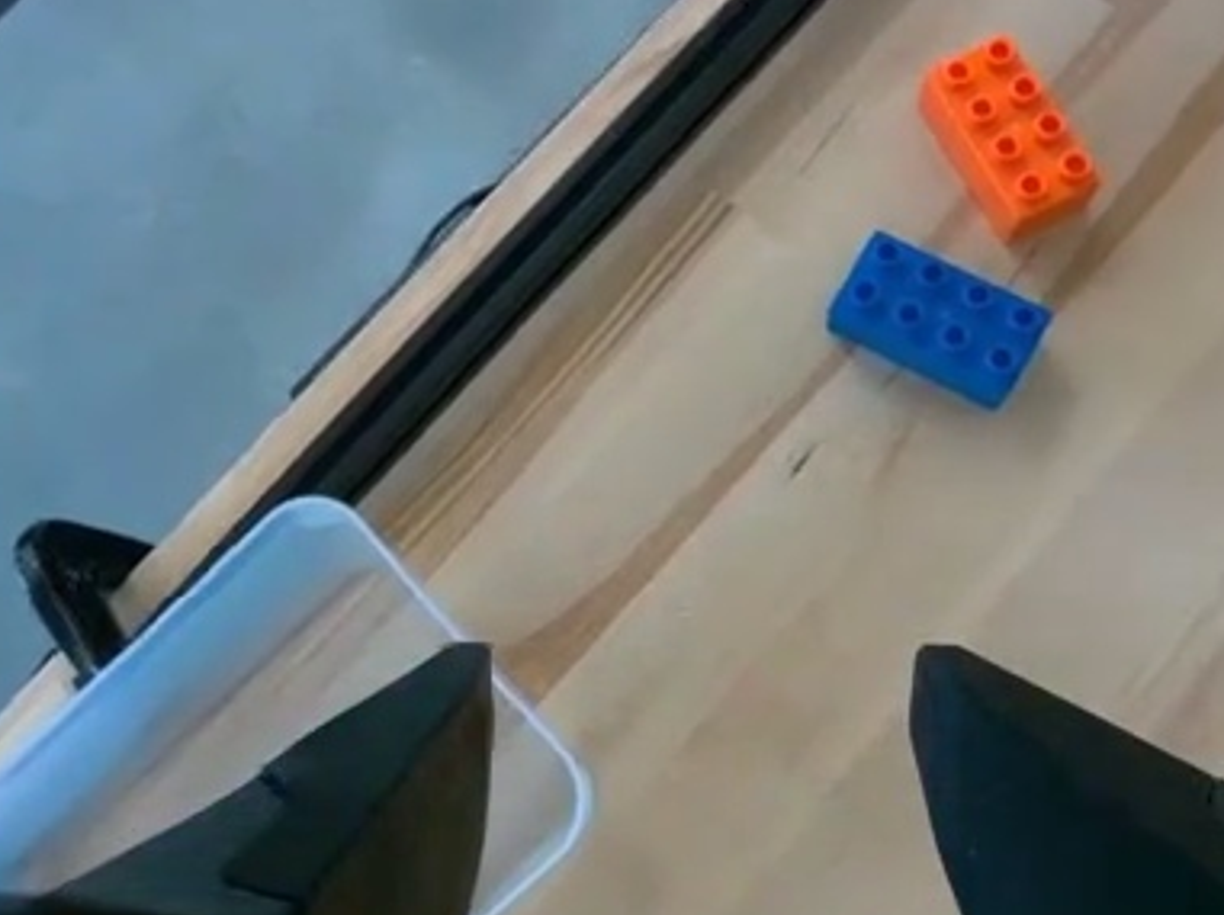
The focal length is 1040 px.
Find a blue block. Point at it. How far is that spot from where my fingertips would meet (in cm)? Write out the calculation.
Where the fingertips would meet: pixel (723, 698), depth: about 11.0 cm
Blue block: pixel (917, 309), depth: about 33.8 cm
Forward = object depth - fingertip depth = 33.8 - 11.0 = 22.8 cm
Right of the fingertips: about 8.4 cm
Down from the fingertips: about -8.6 cm
Straight-line distance = sqrt(forward^2 + right^2 + down^2) = sqrt(22.8^2 + 8.4^2 + (-8.6)^2) = 25.8 cm
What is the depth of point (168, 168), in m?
1.40
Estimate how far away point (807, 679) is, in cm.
33.6
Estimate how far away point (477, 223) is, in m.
0.37
